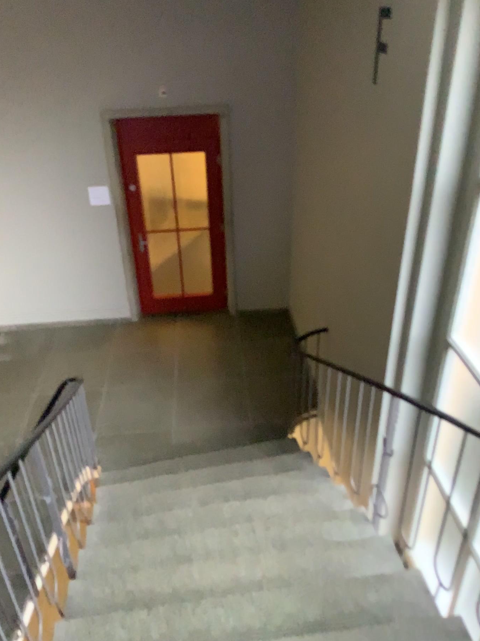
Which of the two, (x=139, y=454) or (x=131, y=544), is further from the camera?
(x=139, y=454)

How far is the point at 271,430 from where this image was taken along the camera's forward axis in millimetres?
4889

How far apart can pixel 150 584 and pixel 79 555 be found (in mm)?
570

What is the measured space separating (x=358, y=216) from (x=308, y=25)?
2.21 meters

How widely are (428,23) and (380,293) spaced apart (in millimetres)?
1541

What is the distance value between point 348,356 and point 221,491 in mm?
1358

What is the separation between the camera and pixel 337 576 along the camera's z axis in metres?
2.56

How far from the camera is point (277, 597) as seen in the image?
8.01ft

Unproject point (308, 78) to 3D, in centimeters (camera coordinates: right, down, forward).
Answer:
(61, -215, 490)

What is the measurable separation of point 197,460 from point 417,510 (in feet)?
5.68

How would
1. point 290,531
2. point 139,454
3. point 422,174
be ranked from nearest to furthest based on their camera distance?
1. point 422,174
2. point 290,531
3. point 139,454

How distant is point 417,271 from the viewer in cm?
300

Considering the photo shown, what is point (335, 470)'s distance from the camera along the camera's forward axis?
397 cm

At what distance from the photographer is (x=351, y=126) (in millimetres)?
3754

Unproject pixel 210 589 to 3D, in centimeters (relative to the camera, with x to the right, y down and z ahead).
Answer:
(-13, 122, 253)

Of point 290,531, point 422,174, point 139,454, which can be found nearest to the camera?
point 422,174

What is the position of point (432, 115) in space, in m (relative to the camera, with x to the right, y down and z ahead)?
(0.90, -0.95, 2.58)

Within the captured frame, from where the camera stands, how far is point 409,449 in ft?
11.0

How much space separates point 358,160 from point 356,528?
7.43ft

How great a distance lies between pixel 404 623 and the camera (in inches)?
86.0

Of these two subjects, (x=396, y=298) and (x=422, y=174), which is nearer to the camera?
(x=422, y=174)

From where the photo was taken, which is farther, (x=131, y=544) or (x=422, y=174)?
(x=131, y=544)

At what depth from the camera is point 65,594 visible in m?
2.59
